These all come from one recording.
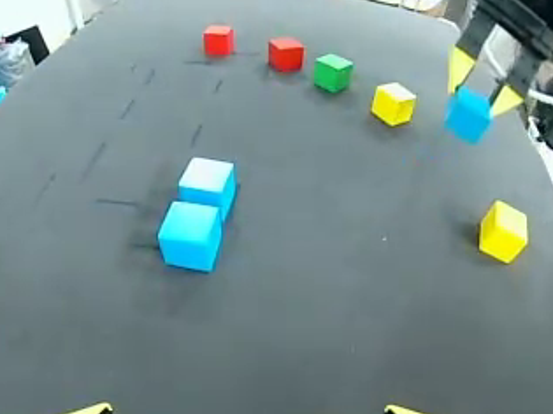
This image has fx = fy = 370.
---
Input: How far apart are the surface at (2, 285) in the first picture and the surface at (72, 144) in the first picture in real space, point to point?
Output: 6.1 inches
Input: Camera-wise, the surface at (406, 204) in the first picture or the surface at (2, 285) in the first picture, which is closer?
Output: The surface at (2, 285) in the first picture
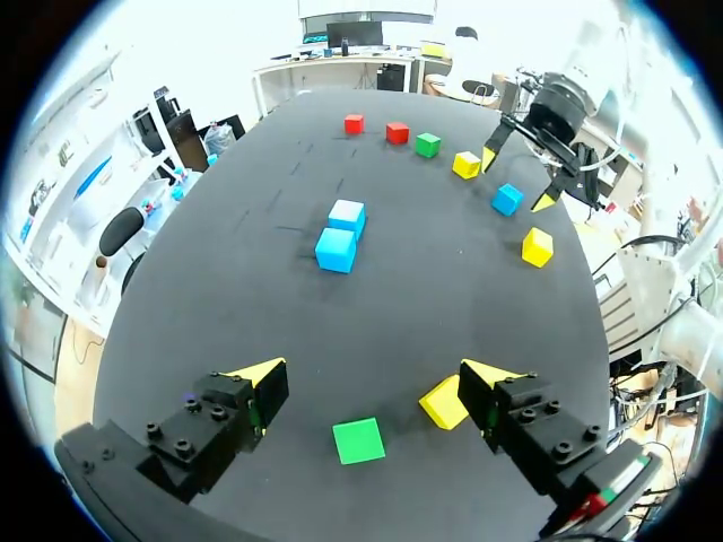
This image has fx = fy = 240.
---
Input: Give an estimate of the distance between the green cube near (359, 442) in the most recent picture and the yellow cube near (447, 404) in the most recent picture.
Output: 2.6 inches
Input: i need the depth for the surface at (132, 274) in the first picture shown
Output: 8.8 inches
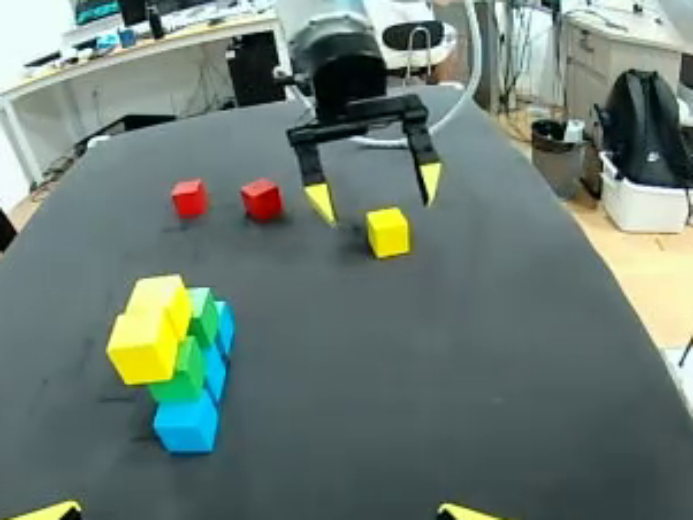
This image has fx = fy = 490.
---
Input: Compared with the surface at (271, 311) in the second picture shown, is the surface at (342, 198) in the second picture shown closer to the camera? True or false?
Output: False
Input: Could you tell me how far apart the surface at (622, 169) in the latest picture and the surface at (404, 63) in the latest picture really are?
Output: 42.6 inches
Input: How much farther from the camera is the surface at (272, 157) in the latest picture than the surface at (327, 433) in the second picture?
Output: 19.0 inches
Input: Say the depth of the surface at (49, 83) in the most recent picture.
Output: 90.8 inches
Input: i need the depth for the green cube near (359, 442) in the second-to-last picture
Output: 5.2 inches
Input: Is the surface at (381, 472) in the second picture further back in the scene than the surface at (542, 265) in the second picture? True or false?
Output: False
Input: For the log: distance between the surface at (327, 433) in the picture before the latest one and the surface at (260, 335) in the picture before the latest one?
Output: 4.1 inches
